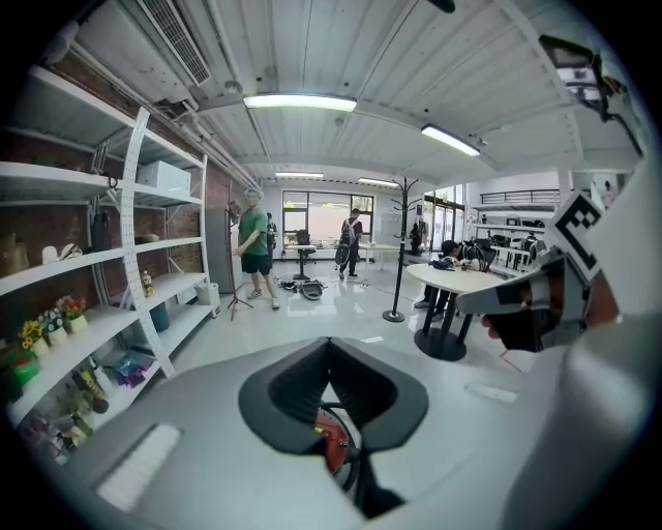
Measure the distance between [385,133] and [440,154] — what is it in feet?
4.514

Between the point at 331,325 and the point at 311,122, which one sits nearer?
the point at 331,325

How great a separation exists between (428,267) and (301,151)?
10.998 feet

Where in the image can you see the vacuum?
[333, 448]

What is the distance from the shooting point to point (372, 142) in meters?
2.504

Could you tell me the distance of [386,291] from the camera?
109.31 inches

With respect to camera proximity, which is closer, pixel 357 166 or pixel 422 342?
pixel 422 342

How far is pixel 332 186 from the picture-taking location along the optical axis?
490.7 cm

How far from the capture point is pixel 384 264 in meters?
5.182

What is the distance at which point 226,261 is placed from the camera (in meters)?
2.281

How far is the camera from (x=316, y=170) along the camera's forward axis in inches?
155.90

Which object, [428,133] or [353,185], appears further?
[353,185]

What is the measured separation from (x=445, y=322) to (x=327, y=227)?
183.72 inches

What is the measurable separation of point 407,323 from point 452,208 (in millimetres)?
5486

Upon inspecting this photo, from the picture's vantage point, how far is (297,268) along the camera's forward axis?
14.539ft

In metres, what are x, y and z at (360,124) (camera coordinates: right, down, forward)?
(0.496, -2.294, 2.008)

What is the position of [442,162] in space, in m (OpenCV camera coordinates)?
(2.561, -2.377, 2.733)

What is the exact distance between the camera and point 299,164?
10.299 feet
